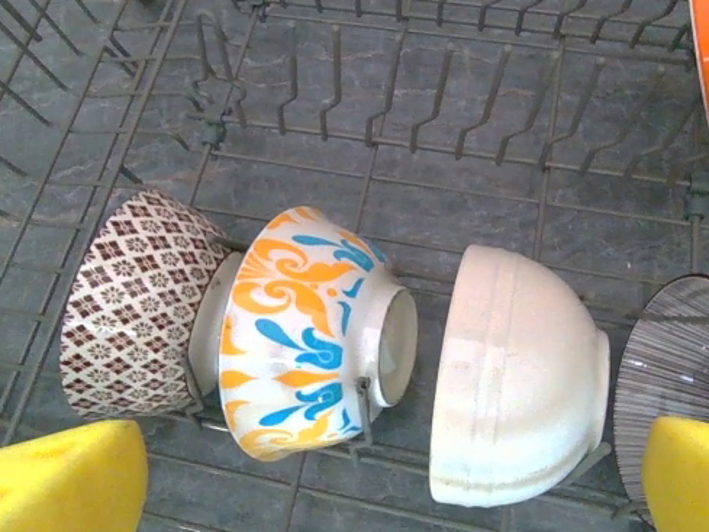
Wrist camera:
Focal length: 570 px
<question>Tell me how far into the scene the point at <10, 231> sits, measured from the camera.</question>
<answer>41.5 cm</answer>
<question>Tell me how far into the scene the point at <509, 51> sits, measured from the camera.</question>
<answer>40.8 cm</answer>
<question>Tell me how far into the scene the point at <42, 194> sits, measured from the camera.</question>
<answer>42.2 cm</answer>
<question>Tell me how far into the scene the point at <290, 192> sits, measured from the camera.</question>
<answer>39.8 cm</answer>
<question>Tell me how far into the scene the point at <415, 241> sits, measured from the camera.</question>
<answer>37.5 cm</answer>
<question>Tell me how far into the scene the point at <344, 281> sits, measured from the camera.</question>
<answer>24.1 cm</answer>
